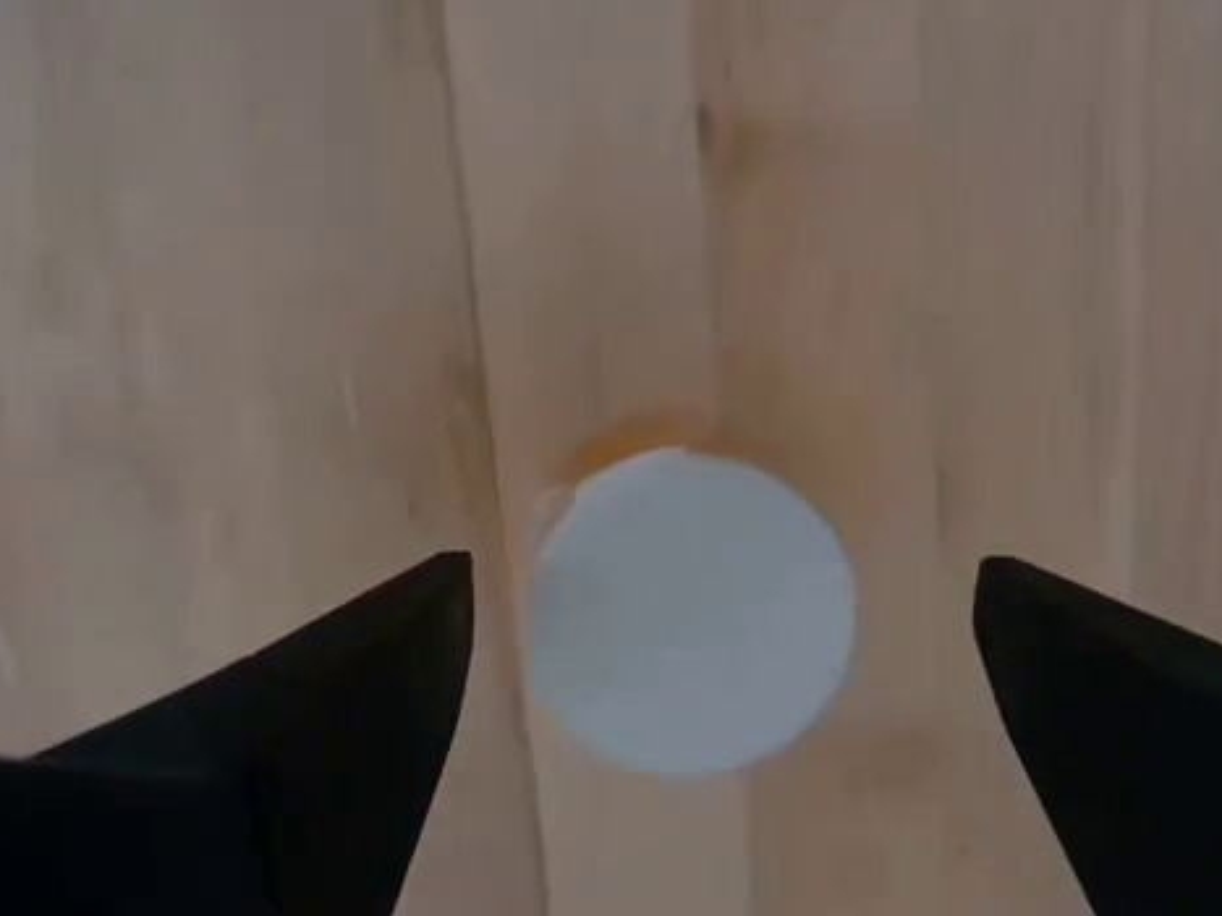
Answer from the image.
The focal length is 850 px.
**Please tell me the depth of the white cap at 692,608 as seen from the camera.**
4.6 in

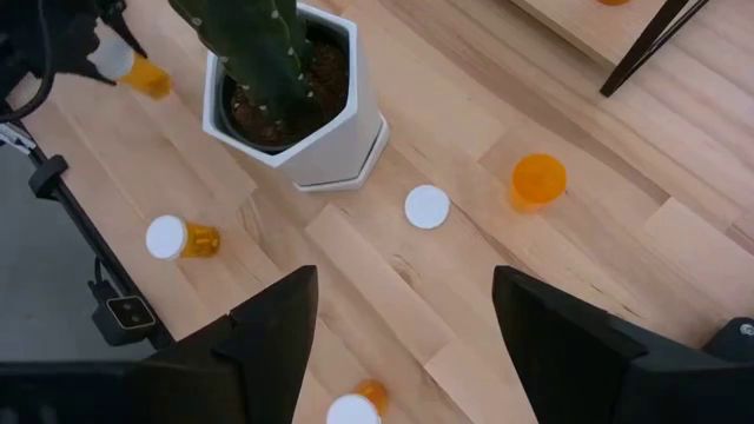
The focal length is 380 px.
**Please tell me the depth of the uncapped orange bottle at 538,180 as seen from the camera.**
12.3 in

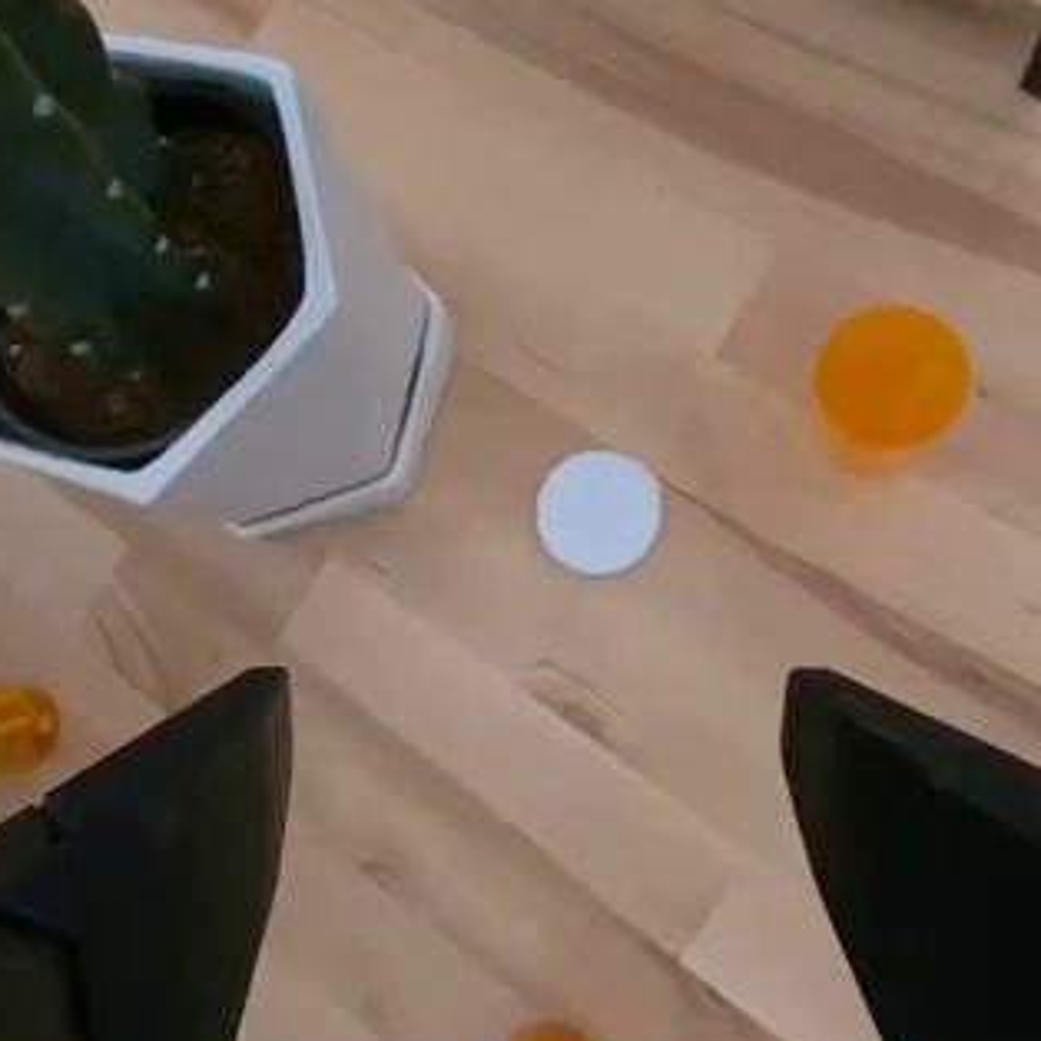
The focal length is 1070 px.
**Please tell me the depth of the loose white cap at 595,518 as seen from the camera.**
15.4 in

